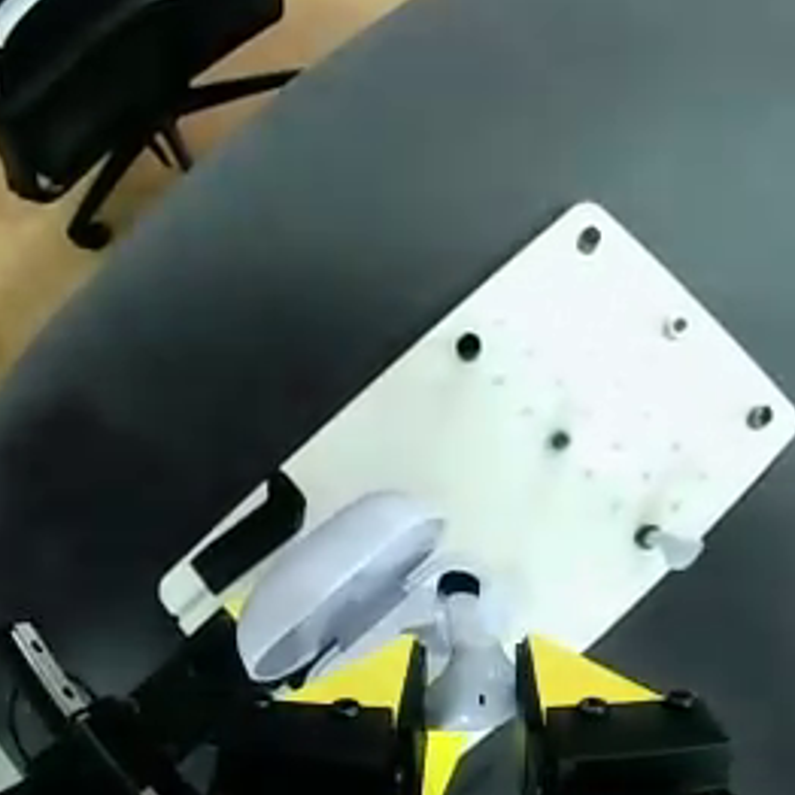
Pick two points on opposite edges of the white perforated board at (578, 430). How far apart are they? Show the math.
True size ≈ 17.1 cm
Endpoints: (447, 549), (709, 314)
Apparent size = √((709 − 447)² + (549 − 314)²) = 352 px
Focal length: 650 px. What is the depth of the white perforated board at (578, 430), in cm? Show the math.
Depth = focal length × true size ÷ apparent size = 650 × 17.1 ÷ 352 = 31.6 cm
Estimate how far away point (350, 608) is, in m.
0.115
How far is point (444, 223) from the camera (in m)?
0.322
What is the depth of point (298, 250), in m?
0.321
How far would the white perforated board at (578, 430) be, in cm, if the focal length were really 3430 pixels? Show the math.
Depth = focal length × true size ÷ apparent size = 3430 × 17.1 ÷ 352 = 166.6 cm
